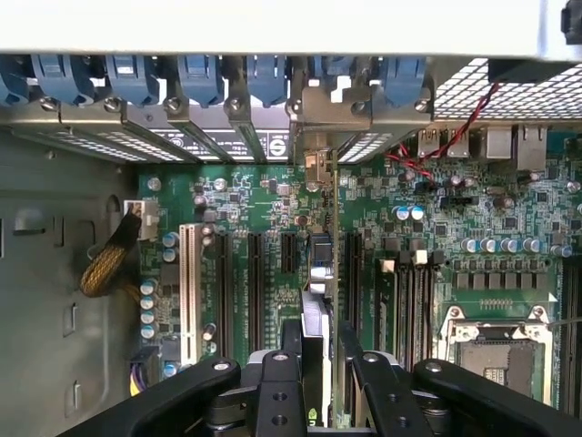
(1) Let me know whether point (59, 241) is farther from the camera than 70 millimeters. Answer yes or no.
Solution: Yes.
(2) Measure the straight-line distance from point (59, 241) to point (261, 180). Answer in millimeters. Number only.
Solution: 115
(3) Report the depth value at point (352, 213). Answer in millimeters. Number only.
Solution: 229
